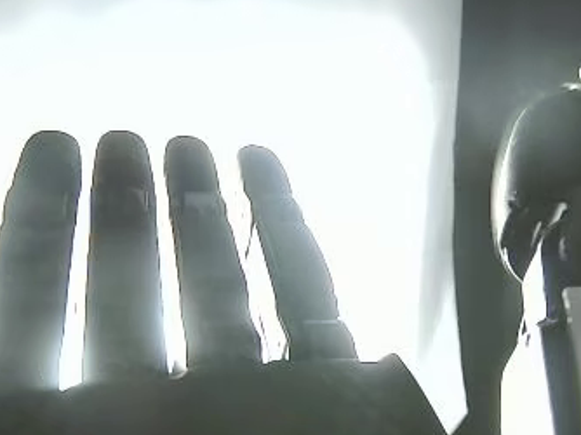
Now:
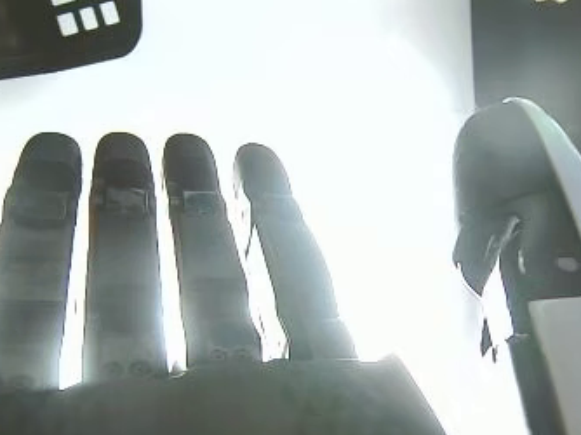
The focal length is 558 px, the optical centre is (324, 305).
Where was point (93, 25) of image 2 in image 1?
out of view
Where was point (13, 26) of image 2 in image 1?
out of view
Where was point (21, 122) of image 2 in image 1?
out of view
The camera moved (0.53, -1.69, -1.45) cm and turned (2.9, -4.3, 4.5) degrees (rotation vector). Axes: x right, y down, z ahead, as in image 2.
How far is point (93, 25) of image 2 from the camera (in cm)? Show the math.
Same point in image 1: out of view, so can't triangulate
Estimated depth ≈ 35.4 cm
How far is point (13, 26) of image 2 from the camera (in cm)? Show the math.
Same point in image 1: out of view, so can't triangulate
Estimated depth ≈ 35.4 cm
